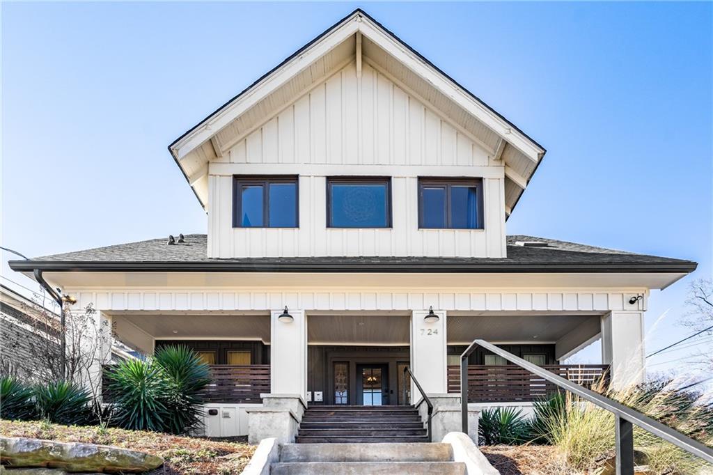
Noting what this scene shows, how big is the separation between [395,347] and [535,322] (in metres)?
3.62

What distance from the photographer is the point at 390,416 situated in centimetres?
1078

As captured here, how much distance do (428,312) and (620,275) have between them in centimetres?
297

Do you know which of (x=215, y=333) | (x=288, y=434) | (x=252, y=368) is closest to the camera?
(x=288, y=434)

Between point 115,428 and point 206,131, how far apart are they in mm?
4824

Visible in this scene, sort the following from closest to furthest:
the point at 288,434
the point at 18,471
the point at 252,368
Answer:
1. the point at 18,471
2. the point at 288,434
3. the point at 252,368

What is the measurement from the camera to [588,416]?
6312mm

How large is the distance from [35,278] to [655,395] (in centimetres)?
884

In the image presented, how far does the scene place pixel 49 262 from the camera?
418 inches

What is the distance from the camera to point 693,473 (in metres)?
5.76

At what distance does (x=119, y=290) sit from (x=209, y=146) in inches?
106

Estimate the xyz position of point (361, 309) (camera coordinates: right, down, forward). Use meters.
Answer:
(0.07, 1.15, 11.58)

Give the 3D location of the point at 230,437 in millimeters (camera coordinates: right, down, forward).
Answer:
(-1931, 3059, 11133)

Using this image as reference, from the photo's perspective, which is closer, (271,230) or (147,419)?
(147,419)

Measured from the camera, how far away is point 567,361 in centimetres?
1873

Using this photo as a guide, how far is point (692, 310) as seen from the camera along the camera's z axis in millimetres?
24297

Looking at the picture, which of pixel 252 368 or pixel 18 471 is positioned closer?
pixel 18 471

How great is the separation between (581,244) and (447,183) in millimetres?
3355

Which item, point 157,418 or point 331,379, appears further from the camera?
point 331,379

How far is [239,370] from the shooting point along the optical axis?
11.8 meters

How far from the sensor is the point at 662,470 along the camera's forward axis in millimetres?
5895

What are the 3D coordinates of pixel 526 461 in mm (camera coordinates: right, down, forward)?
(1555, 2054, 6684)

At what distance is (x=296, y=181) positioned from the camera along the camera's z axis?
12188 millimetres
